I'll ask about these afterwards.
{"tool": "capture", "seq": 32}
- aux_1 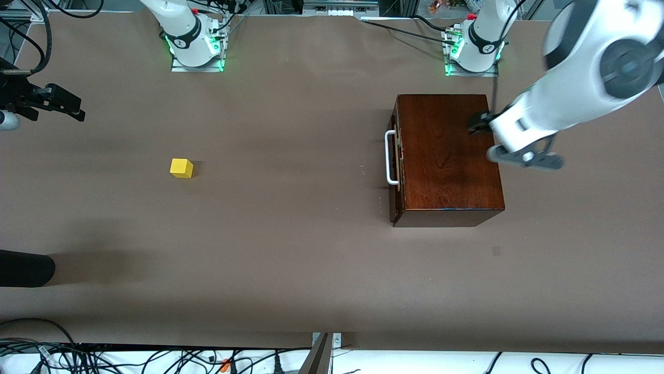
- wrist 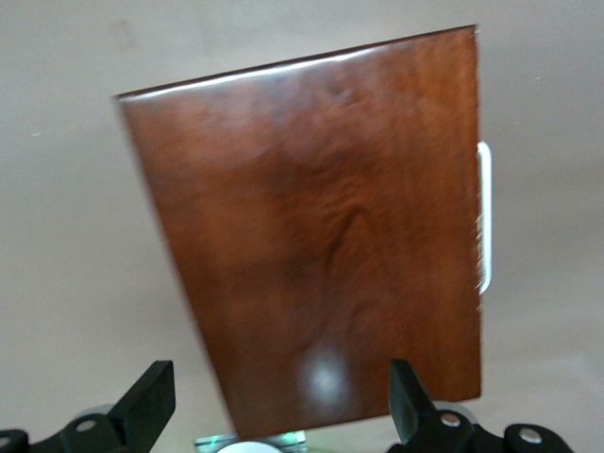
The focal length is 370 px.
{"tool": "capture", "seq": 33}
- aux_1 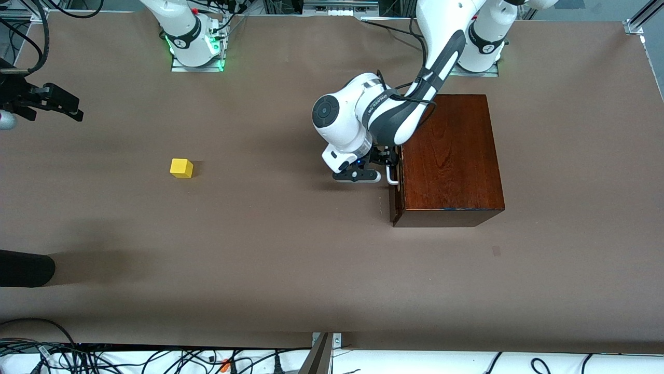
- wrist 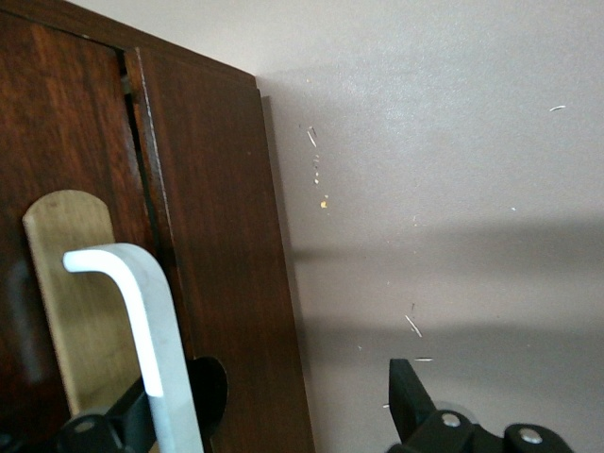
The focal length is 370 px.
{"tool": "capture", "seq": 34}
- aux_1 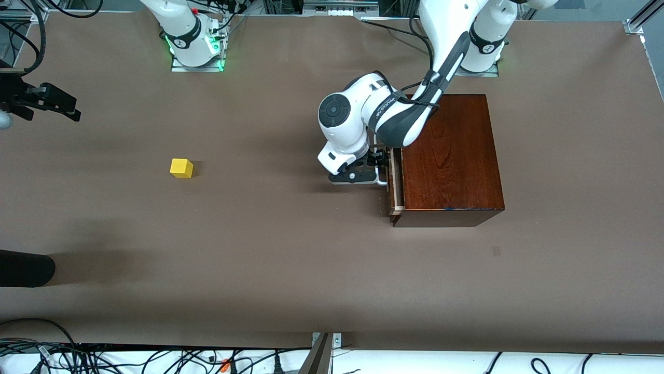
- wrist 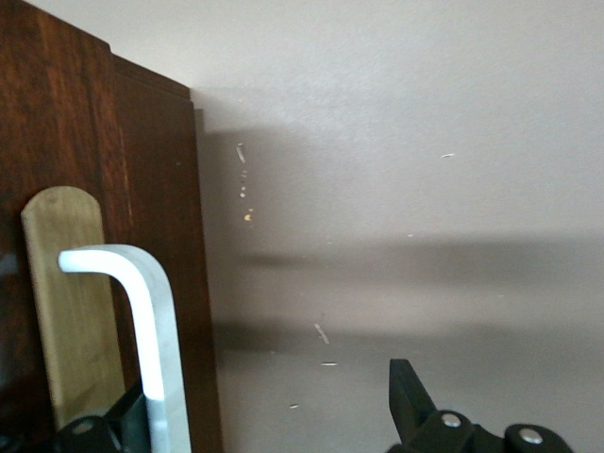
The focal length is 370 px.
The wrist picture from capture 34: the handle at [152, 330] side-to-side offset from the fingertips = Left 0.038 m.
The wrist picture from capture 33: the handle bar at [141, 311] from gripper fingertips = 0.074 m.
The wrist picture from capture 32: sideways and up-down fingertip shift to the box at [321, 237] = Right 0.023 m, then up 0.045 m.
